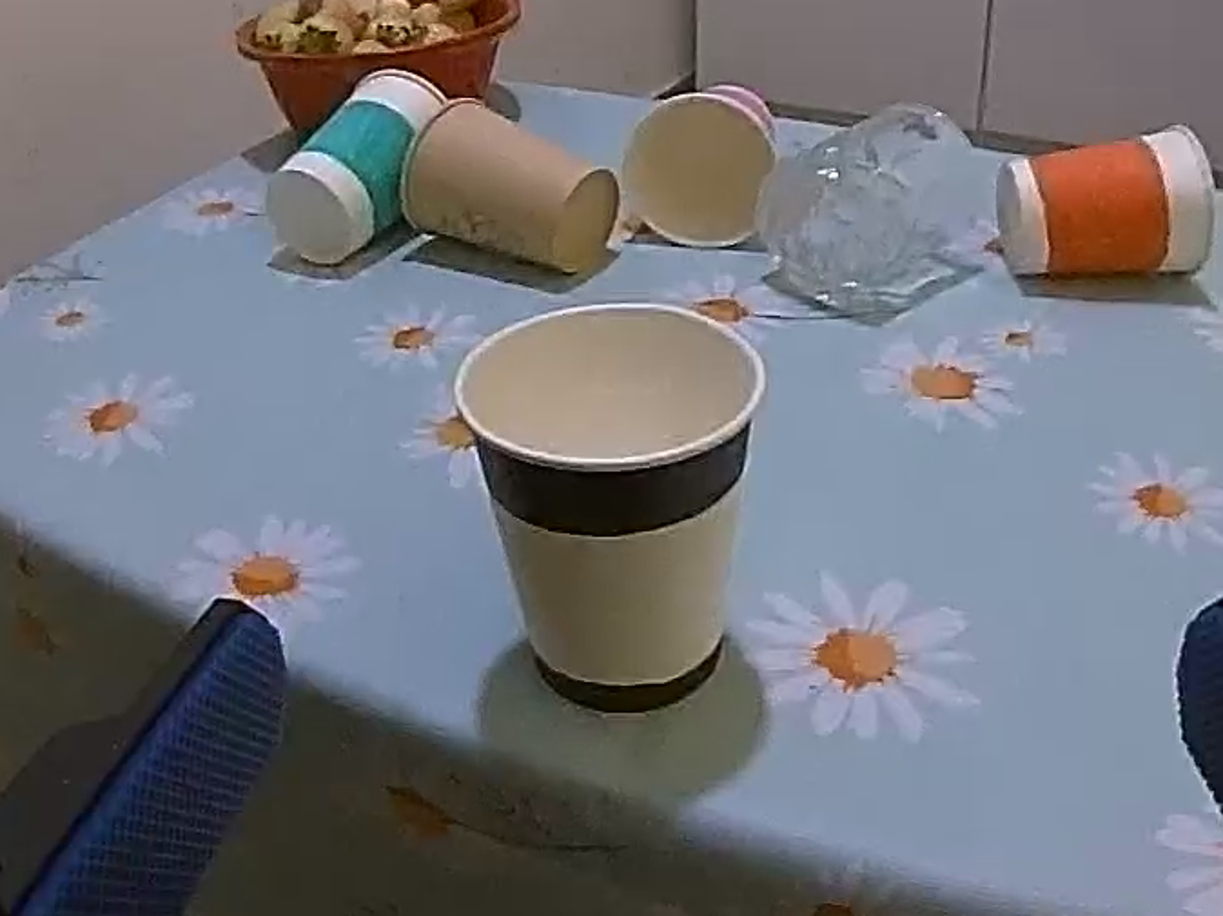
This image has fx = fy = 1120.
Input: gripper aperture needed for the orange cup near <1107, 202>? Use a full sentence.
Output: The span of the orange cup near <1107, 202> from edge to edge is 6.3 cm.
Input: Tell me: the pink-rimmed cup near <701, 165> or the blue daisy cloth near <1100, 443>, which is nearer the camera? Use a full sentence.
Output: Of the pink-rimmed cup near <701, 165> and the blue daisy cloth near <1100, 443>, the camera is closer to the blue daisy cloth.
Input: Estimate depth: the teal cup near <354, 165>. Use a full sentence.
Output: The z-distance from the camera to the teal cup near <354, 165> is 50.9 cm.
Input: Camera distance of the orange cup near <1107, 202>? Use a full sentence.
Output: The orange cup near <1107, 202> has a depth from the camera of 48.4 cm.
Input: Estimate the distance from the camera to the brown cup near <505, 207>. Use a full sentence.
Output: The distance between the lens and the brown cup near <505, 207> is 49.9 cm.
